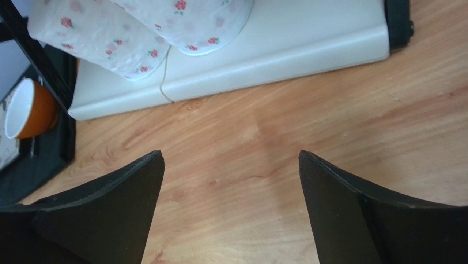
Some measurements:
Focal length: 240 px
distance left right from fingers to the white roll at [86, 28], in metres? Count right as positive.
-0.141
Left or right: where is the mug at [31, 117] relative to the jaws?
left
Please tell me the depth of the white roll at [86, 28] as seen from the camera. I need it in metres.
0.228
